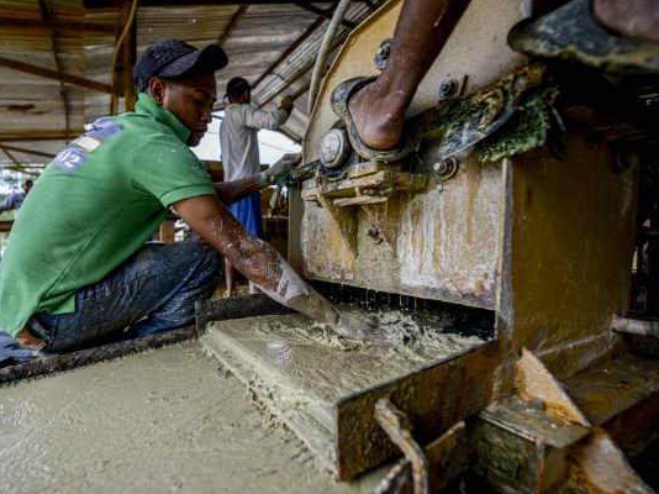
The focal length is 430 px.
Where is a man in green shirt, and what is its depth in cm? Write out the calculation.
Pixel: (116, 221)
Endpoints: (16, 336), (223, 66)
Span in the image = sqrt((223 - 16)^2 + (336 - 66)^2) = 340 px
Physical span: about 85.5 cm
Depth = focal length * physical span / span in the image = 430 * 85.5 / 340 = 108.1 cm
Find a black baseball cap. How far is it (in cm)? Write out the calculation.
Pixel: (175, 61)
Endpoints: (133, 69), (223, 52)
Span in the image = sqrt((223 - 133)^2 + (69 - 52)^2) = 92 px
Physical span: about 24.5 cm
Depth = focal length * physical span / span in the image = 430 * 24.5 / 92 = 114.5 cm
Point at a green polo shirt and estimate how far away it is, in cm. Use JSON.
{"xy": [94, 210], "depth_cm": 106.2}
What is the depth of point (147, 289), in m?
1.200
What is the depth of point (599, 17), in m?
0.579
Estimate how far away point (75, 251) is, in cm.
108.6
